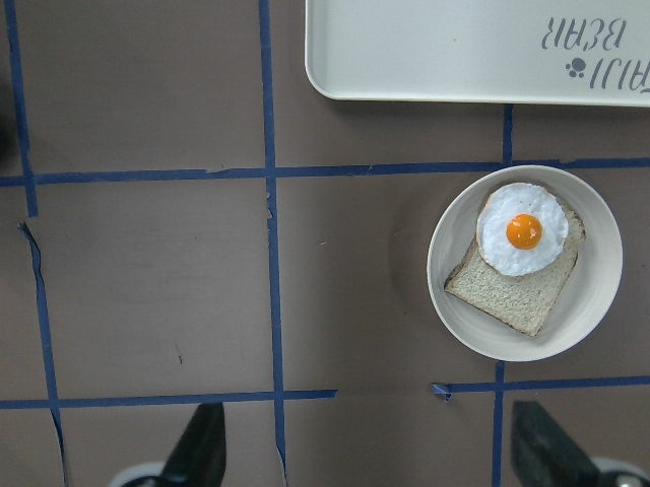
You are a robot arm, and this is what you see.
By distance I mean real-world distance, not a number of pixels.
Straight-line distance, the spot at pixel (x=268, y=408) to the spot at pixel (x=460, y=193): 30.8 centimetres.
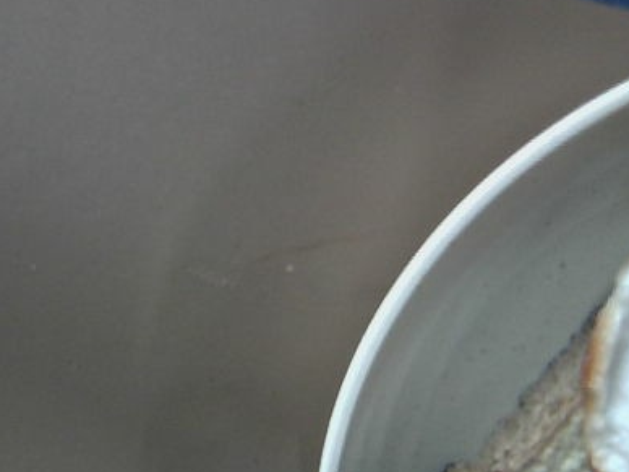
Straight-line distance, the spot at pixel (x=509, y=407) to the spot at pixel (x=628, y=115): 6.5 centimetres.
